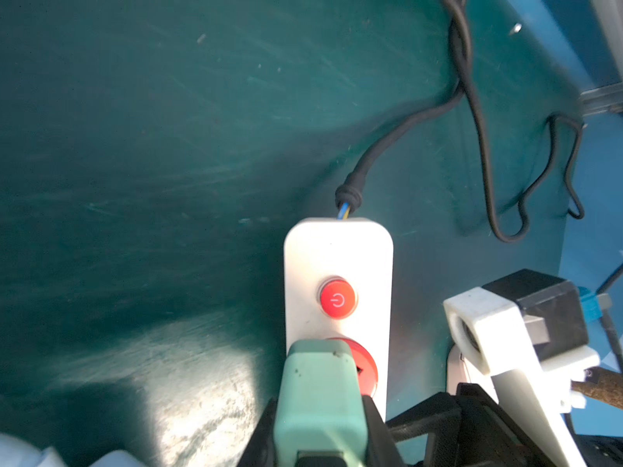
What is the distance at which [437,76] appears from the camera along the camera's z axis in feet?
0.647

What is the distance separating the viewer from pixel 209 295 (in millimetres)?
114

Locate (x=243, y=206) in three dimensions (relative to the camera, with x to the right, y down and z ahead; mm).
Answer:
(-30, -11, 120)

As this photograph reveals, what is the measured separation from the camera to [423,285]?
0.699 ft

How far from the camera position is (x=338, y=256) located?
0.349 feet

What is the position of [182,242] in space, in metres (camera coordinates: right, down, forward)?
(-0.052, 0.004, 0.107)

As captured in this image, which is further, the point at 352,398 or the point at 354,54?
the point at 354,54

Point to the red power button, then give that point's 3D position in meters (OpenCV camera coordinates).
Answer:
(337, 297), at (0.010, 0.024, 0.103)

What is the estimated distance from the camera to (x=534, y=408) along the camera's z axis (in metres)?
0.101

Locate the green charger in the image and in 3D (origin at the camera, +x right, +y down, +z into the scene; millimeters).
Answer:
(319, 375), at (3, 42, 80)

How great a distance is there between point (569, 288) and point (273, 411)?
13.3 centimetres

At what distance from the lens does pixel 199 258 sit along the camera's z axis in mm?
111

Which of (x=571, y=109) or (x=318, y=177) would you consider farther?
(x=571, y=109)

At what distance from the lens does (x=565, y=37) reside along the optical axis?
306 mm

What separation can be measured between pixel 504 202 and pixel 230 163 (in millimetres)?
312

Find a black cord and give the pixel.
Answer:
(395,137)

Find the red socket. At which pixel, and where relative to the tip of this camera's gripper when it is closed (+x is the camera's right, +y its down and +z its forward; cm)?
(369, 369), offset (2.1, -0.5, 1.2)

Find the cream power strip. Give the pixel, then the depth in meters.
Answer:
(337,251), 0.106 meters

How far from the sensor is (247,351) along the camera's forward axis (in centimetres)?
12.6

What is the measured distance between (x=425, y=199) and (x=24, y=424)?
23.4cm

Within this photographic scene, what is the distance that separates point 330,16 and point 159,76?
9.0 cm

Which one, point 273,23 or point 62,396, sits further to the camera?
point 273,23
